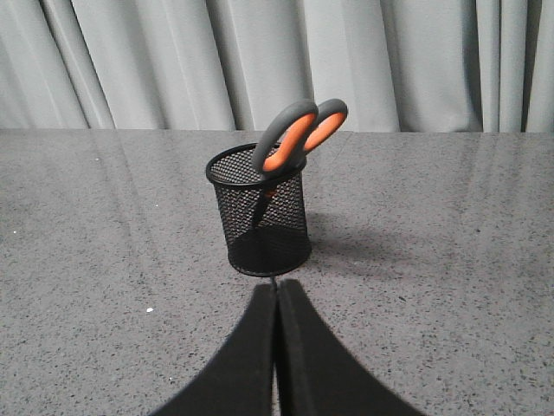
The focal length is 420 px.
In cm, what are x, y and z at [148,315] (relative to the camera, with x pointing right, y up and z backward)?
(-11.1, -9.8, -35.9)

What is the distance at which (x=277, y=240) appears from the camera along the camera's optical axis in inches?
14.65

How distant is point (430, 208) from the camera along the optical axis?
44.3 cm

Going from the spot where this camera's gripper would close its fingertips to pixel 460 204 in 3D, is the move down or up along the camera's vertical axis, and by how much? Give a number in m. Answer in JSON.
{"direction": "up", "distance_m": 0.026}

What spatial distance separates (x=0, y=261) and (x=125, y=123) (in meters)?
0.422

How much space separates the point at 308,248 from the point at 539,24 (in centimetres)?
41.5

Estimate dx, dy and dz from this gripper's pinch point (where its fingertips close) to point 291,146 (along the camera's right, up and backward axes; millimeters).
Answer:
(7, 70, -189)

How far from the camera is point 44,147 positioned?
0.806 metres

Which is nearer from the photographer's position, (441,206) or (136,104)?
(441,206)

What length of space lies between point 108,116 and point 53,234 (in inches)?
16.08

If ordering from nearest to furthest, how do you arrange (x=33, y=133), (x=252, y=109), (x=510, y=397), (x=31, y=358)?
(x=510, y=397)
(x=31, y=358)
(x=252, y=109)
(x=33, y=133)

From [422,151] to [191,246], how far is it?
325mm

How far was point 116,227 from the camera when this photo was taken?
19.69 inches

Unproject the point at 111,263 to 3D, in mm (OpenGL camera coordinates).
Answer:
(-172, -66, -434)

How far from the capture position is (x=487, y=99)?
1.910ft

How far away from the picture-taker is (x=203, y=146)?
0.697 meters

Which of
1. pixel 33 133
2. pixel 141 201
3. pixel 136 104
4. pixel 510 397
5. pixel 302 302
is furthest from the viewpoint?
pixel 33 133

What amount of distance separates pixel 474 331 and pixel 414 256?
0.091 m

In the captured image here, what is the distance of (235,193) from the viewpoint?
342 millimetres

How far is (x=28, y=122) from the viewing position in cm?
95.2

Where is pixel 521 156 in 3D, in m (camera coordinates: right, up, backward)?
(0.289, 0.051, -0.513)

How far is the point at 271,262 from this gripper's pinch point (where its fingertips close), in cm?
26.3

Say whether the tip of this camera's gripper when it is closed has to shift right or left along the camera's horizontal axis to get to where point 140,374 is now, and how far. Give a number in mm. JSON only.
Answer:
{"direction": "left", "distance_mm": 101}

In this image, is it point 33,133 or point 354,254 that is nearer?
point 354,254

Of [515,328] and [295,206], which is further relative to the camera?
[295,206]

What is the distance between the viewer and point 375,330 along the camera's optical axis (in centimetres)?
31.1

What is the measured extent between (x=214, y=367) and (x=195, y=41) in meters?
0.684
